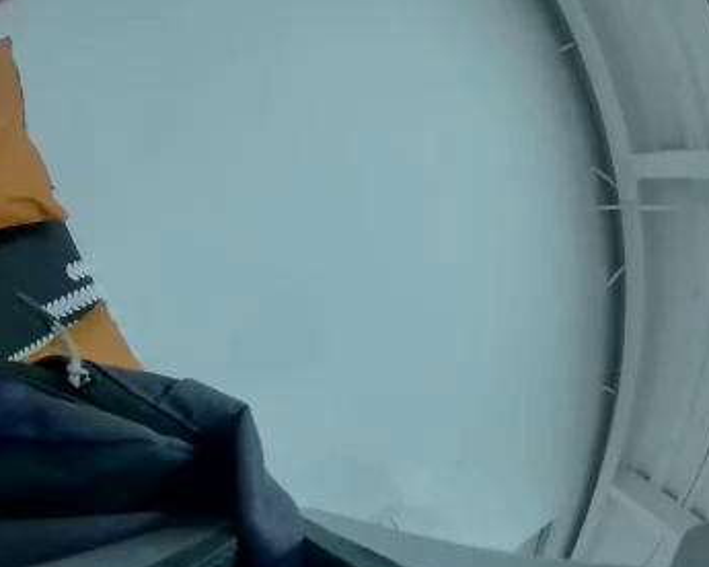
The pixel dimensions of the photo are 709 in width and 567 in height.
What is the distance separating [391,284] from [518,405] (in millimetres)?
955

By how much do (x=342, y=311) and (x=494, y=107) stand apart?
3.155 feet

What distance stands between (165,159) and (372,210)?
0.594 metres

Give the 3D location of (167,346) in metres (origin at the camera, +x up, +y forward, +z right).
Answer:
(-0.156, 0.724, -0.500)

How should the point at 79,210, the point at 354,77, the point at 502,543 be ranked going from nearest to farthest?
1. the point at 79,210
2. the point at 354,77
3. the point at 502,543

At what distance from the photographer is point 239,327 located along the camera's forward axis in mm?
813

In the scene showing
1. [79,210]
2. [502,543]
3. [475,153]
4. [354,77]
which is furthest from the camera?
[502,543]

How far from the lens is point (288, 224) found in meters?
0.859

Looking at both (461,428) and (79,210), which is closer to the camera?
(79,210)

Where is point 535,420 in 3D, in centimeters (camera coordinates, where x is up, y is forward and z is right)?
(-64.6, 149.7, 97.6)

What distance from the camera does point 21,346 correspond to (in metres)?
0.458

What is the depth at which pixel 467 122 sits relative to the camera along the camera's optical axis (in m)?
1.102

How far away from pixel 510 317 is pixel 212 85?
1.299 metres

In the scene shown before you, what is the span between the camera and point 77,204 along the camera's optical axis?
1.974ft

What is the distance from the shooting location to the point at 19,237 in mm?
477

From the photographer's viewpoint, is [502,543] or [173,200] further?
[502,543]

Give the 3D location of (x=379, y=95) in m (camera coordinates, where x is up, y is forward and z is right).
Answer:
(0.575, 0.951, 0.097)

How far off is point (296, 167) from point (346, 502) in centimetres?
119.5

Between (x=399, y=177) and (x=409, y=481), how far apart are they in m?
1.156

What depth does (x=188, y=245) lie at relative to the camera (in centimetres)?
74.2

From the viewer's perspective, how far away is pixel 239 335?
814 mm

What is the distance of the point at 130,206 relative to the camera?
0.667 metres

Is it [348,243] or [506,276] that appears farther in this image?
[506,276]
